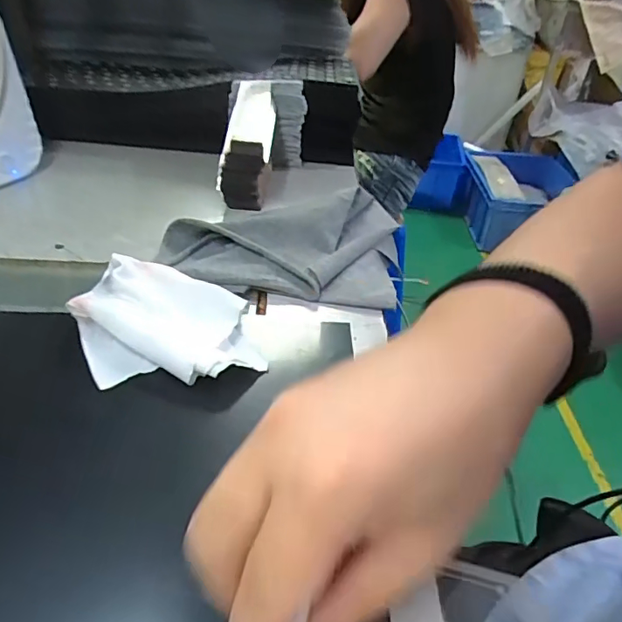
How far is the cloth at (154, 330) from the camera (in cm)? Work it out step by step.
Edge pixels: (66, 306), (248, 306)
Real size ≈ 10.8 cm
Size in the image = 248 − 66 = 182 px
Focal length ≈ 510 px
Depth = focal length × real size ÷ size in the image = 510 × 10.8 ÷ 182 = 30.3 cm
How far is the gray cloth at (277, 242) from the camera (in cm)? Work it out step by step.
Edge pixels: (162, 237), (397, 263)
Real size ≈ 18.8 cm
Size in the image = √((397 − 162)² + (263 − 237)²) = 236 px
Depth = focal length × real size ÷ size in the image = 510 × 18.8 ÷ 236 = 40.6 cm
